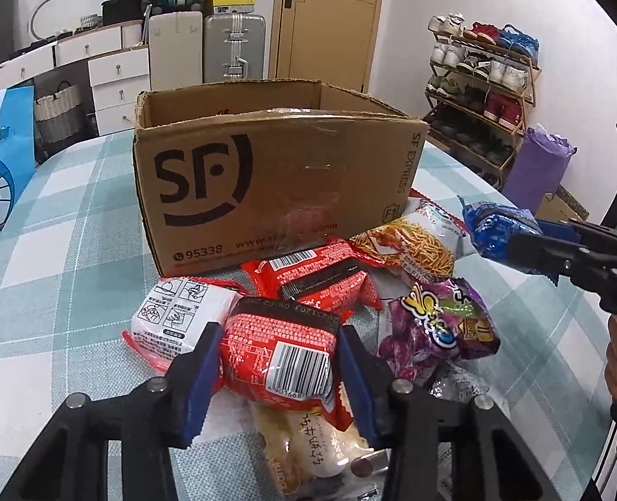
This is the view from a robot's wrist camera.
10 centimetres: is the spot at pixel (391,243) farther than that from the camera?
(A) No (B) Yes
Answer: B
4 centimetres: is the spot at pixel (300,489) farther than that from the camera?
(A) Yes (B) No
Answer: A
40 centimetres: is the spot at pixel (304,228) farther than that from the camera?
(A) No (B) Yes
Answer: A
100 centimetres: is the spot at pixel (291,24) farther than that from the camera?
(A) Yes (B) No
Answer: A
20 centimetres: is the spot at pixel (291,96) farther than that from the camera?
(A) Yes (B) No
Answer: A
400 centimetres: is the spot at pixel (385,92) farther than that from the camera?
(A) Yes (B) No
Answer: B
